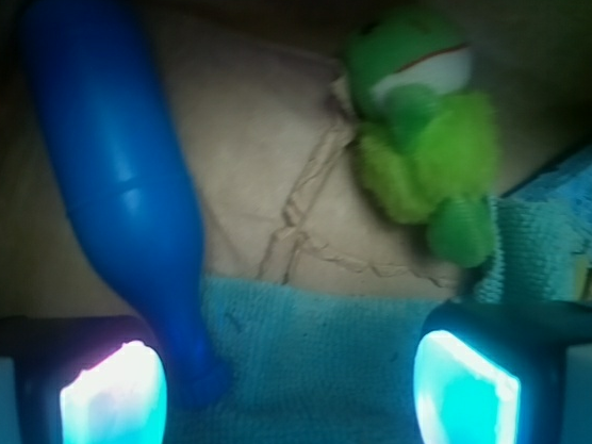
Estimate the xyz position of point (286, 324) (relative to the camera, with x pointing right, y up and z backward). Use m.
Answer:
(-0.003, -0.030, -0.105)

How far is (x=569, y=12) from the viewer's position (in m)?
0.097

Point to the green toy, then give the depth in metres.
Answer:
(423, 136), 0.091 metres

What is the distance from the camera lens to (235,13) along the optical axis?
0.109 meters

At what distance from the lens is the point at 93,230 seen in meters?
0.081

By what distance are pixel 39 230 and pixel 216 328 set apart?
6.1cm

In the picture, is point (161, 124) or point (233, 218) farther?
point (233, 218)

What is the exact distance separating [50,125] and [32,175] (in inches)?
1.06

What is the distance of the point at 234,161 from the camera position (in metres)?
0.111

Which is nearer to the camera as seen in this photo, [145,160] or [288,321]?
[145,160]

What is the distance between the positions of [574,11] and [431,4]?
43 millimetres

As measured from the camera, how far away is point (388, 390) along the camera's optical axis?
10.4 centimetres

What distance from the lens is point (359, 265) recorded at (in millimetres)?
118

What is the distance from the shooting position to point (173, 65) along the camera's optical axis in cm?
10.7

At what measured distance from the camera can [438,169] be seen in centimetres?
9.3

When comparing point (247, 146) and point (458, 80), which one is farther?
point (247, 146)

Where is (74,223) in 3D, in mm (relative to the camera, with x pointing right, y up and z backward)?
(-55, 0, -83)
